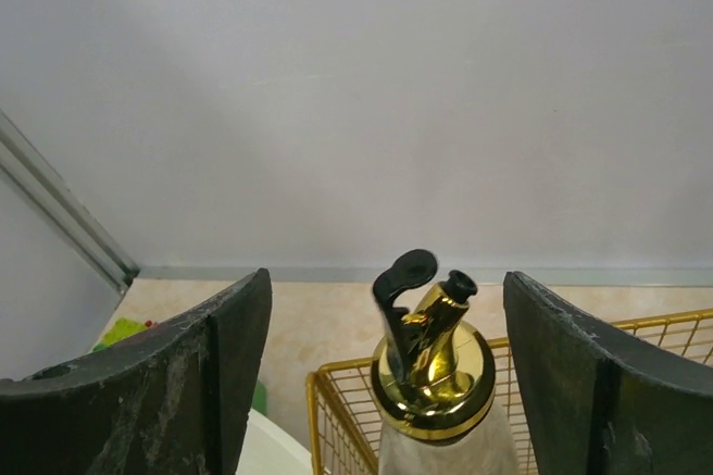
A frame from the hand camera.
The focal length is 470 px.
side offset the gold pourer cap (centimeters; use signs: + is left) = -1.2
